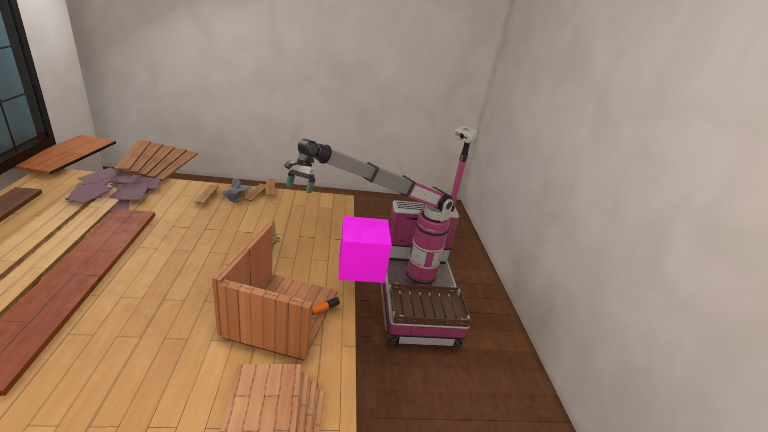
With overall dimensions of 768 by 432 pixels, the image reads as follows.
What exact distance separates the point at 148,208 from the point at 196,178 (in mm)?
2094

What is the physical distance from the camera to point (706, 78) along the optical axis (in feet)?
5.636

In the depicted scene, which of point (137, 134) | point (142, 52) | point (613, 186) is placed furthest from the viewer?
point (137, 134)

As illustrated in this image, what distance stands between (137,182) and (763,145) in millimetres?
3207

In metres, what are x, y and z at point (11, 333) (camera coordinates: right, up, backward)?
(-1.414, -0.446, -1.526)

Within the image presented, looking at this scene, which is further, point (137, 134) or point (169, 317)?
point (137, 134)

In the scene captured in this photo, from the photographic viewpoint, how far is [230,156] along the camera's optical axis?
4392 millimetres

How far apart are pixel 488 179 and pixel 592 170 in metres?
1.641

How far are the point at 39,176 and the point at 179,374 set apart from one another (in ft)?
6.520

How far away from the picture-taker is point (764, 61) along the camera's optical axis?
1.487 m

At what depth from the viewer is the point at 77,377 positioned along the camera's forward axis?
4.727 feet

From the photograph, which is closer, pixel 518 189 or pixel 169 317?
pixel 169 317

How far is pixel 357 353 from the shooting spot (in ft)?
8.662

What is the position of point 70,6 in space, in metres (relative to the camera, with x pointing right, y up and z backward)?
(-2.797, 1.869, -3.588)

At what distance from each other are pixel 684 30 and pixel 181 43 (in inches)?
153.79

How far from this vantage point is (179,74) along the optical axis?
12.911ft

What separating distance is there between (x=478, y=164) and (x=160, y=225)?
315.9 centimetres

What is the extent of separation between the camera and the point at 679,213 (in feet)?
5.883

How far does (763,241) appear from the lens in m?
1.436

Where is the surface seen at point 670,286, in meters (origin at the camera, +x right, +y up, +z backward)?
(1.287, -0.317, -1.807)

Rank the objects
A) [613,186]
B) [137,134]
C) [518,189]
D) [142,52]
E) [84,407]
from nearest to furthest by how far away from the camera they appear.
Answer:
[84,407], [613,186], [518,189], [142,52], [137,134]

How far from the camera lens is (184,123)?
13.706 feet

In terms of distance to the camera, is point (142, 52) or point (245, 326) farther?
point (142, 52)
